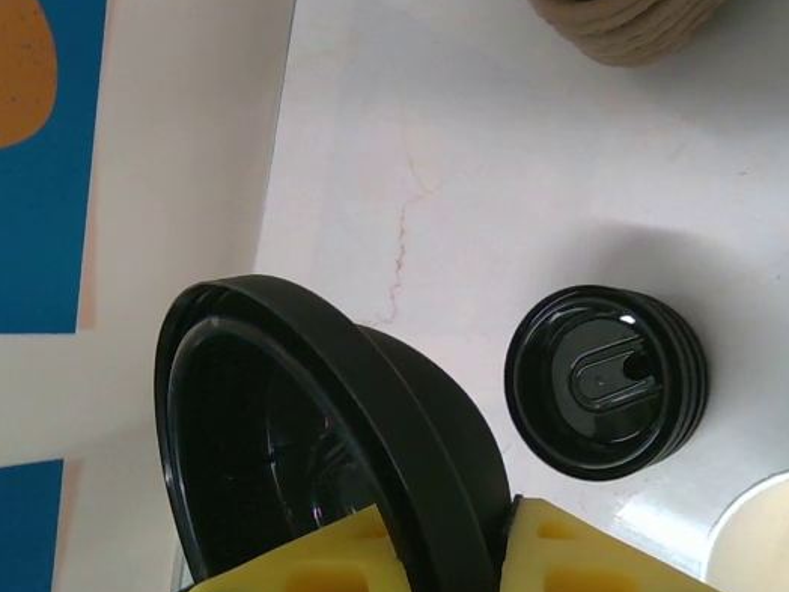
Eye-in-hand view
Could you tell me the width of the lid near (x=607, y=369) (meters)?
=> Something like 0.094 m.
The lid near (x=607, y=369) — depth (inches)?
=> Roughly 11.0 in.
